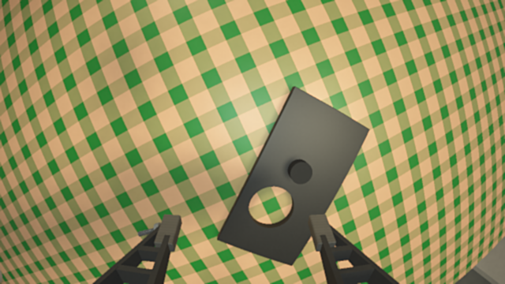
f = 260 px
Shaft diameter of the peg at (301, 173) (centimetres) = 1.9
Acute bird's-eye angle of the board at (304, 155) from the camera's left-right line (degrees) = 64
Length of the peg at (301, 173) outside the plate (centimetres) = 1.0
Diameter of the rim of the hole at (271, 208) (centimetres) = 4.0
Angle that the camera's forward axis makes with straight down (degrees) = 11
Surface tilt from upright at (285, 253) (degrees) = 90
